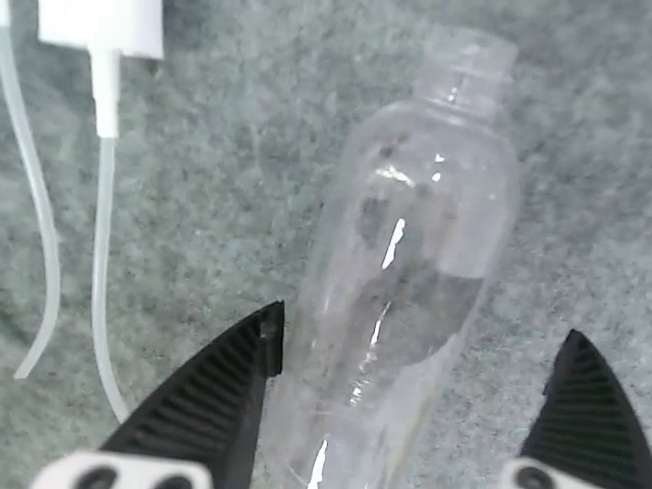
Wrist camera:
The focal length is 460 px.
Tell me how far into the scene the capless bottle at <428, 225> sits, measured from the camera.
around 4.8 in
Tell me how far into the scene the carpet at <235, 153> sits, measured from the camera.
around 4.7 in
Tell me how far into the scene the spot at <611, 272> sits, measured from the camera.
around 5.6 in
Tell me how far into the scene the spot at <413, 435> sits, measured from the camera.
around 6.1 in
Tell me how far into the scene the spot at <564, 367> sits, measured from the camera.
around 4.1 in
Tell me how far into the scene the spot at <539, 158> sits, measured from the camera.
around 5.0 in
